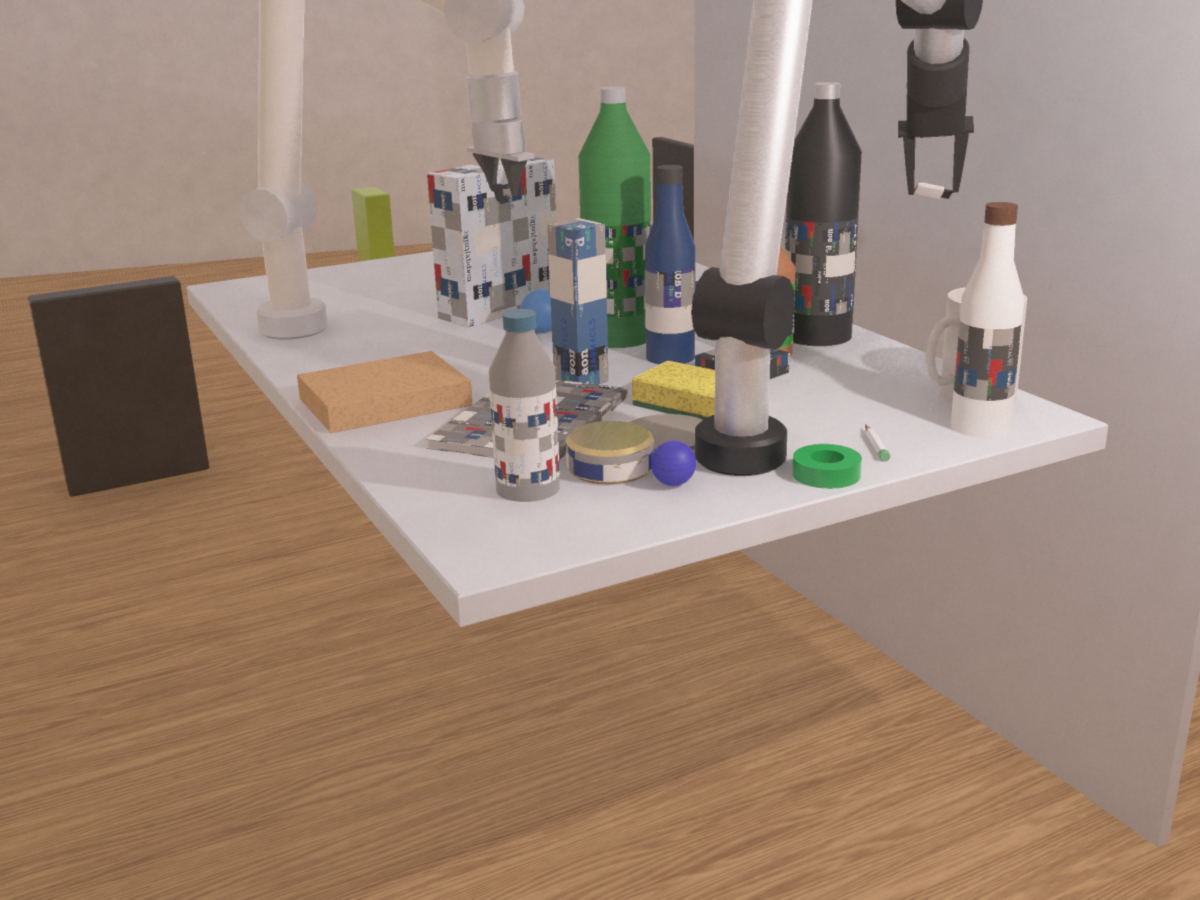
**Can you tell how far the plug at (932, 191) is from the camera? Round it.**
1.6 metres

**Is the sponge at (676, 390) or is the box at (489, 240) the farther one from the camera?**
The box

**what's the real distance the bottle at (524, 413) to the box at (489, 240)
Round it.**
0.6 metres

